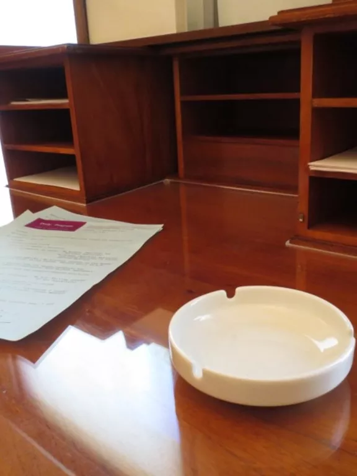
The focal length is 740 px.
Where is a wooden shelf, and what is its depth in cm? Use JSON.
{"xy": [243, 96], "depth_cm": 159.2}
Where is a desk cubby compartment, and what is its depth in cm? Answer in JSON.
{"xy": [242, 74], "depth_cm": 184.0}
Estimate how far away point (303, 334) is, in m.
0.99
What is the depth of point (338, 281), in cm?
115.3
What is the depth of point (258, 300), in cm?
104.5
